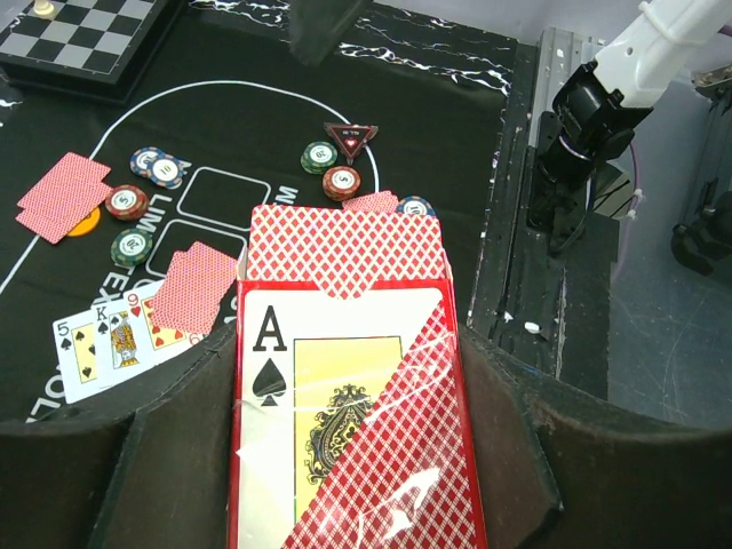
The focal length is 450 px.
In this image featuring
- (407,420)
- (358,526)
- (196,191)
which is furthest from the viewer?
(196,191)

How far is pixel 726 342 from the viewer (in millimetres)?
502

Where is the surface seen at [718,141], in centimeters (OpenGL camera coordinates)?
(46.9, 17.7, -57.4)

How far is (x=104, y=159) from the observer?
0.53 metres

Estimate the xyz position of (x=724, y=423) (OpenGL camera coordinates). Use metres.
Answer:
(0.382, -0.152, -0.461)

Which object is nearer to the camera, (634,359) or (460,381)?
(460,381)

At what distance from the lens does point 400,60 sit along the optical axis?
2.153 ft

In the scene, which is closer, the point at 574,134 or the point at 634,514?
the point at 634,514

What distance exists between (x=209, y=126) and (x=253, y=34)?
18.5cm

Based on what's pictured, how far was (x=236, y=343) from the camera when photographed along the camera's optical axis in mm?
126

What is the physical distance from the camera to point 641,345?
0.49 meters

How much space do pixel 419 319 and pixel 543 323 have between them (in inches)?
16.15

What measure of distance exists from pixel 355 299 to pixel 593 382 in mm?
429

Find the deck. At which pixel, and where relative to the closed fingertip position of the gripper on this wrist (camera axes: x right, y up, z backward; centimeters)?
(344, 257), offset (-0.2, 2.5, 0.7)

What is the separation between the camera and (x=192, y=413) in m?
0.09

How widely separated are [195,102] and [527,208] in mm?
452

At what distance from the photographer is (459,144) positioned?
1.953 feet

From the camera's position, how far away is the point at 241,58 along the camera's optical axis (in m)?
0.63
